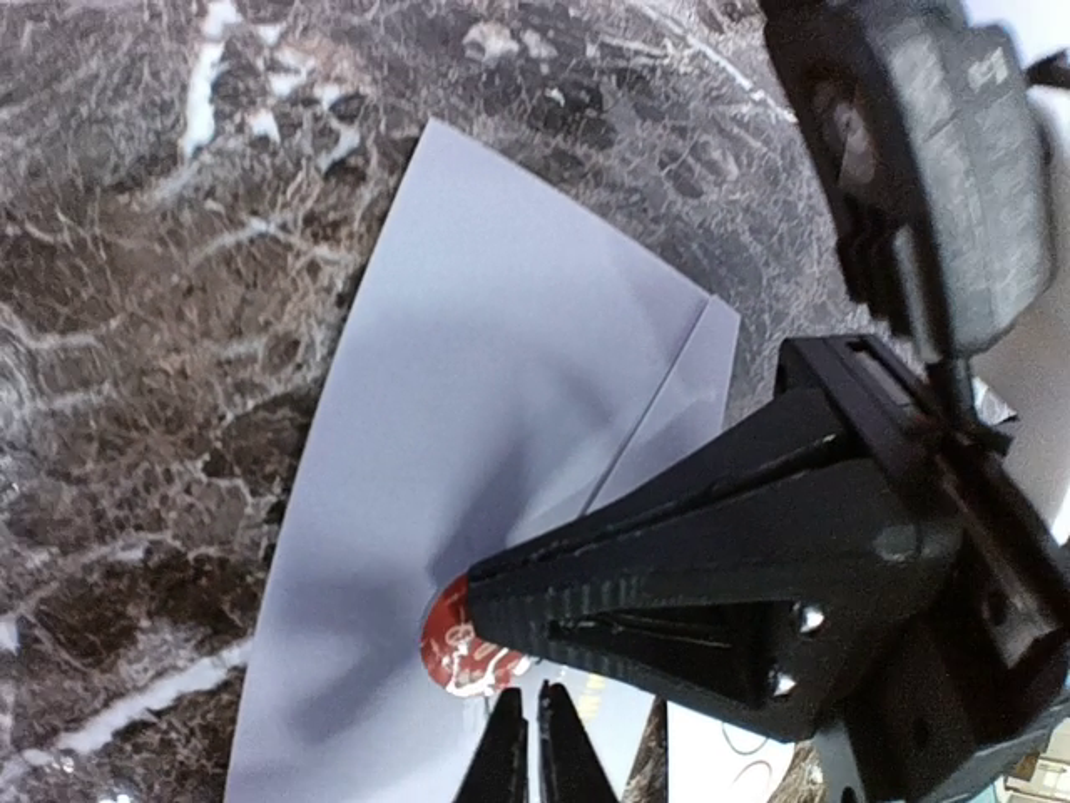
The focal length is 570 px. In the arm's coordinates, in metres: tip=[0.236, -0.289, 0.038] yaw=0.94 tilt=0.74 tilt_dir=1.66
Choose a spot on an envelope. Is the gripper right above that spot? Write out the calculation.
Envelope: pixel (529, 363)
Going straight down, the gripper lands at: (465, 662)
Offset right in the image ≈ 0.017 m
Offset up in the image ≈ 0.065 m
Image right, in the arm's axes = (cos(yaw), sin(yaw)) = (cos(0.94), sin(0.94)) = (0.590, 0.808)
Image up, in the arm's axes = (-sin(yaw), cos(yaw)) = (-0.808, 0.590)
Move = offset right * image right + offset up * image up = 0.017 * (0.590, 0.808) + 0.065 * (-0.808, 0.590) = (-0.042, 0.052) m
Goal = tip + move = (0.236, -0.289) + (-0.042, 0.052) = (0.194, -0.237) m
Distance to move = sqrt((-0.042)^2 + 0.052^2) = 0.067 m
Lined up (within 0.02 m)? 0.067 >= 0.02, so no
